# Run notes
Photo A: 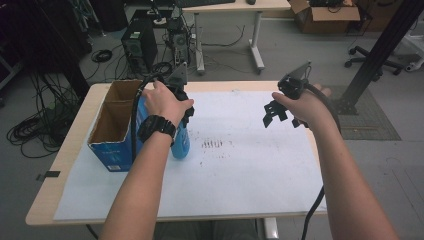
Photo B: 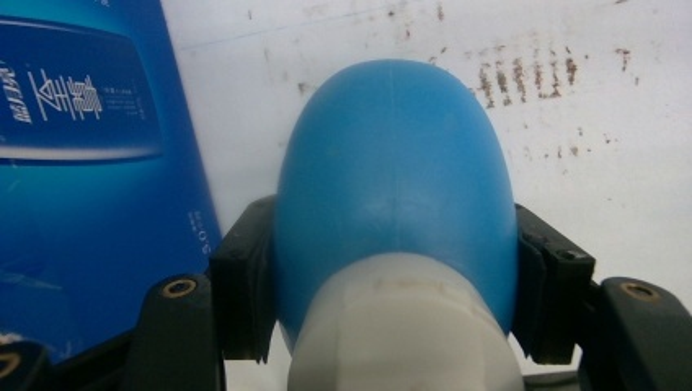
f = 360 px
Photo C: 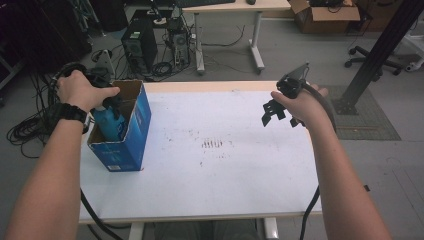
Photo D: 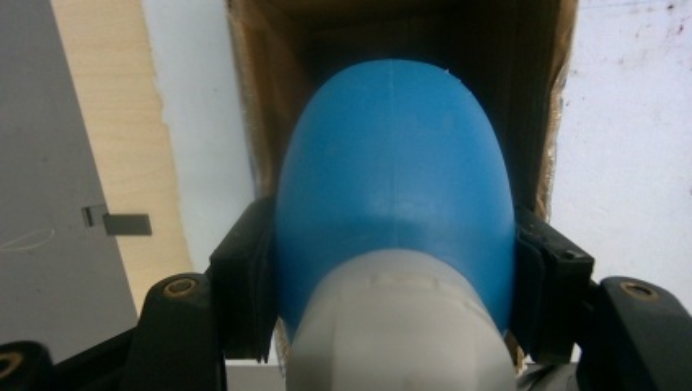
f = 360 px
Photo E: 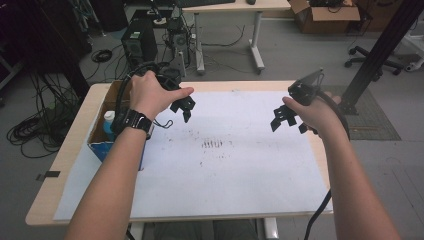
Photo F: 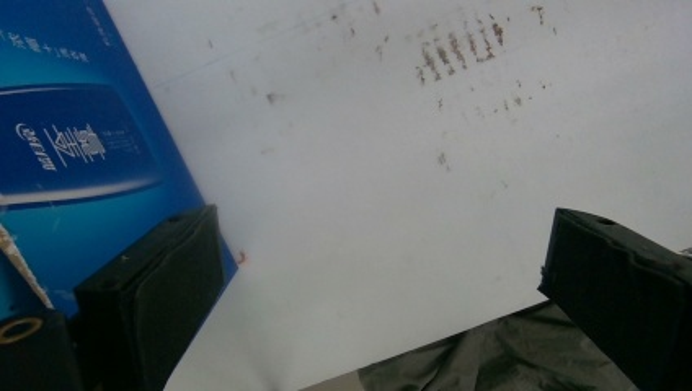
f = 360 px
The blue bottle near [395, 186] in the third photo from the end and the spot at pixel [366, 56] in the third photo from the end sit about 21.0 centimetres from each other.
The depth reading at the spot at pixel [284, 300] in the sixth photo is 31.5 centimetres.
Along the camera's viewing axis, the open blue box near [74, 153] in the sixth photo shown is 16.9 centimetres out.
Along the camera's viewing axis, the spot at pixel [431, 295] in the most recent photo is 32.0 centimetres out.
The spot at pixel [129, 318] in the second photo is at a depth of 17.2 centimetres.
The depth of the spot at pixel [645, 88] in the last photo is 28.3 centimetres.
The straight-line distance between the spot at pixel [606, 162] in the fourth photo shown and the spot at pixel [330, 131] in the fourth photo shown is 28.0 centimetres.
